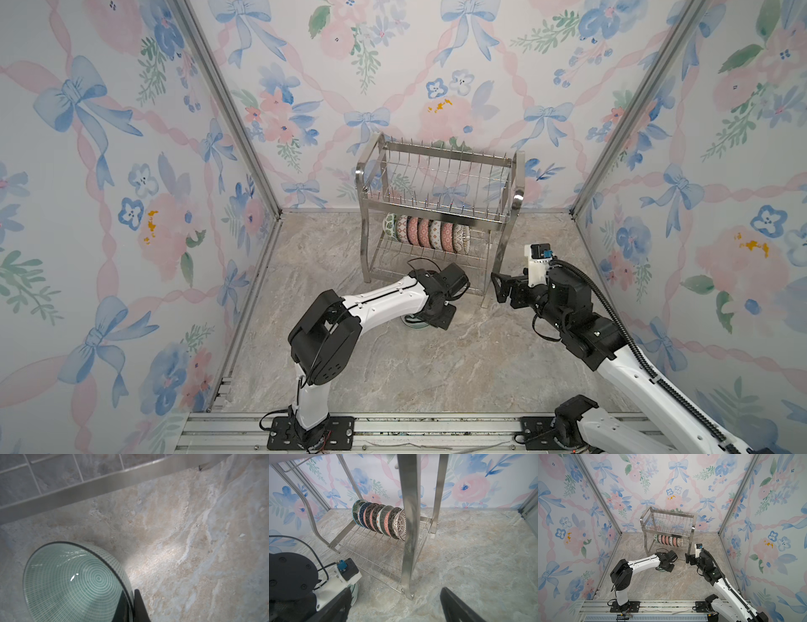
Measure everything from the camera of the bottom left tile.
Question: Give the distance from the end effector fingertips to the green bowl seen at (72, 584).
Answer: 0.089 meters.

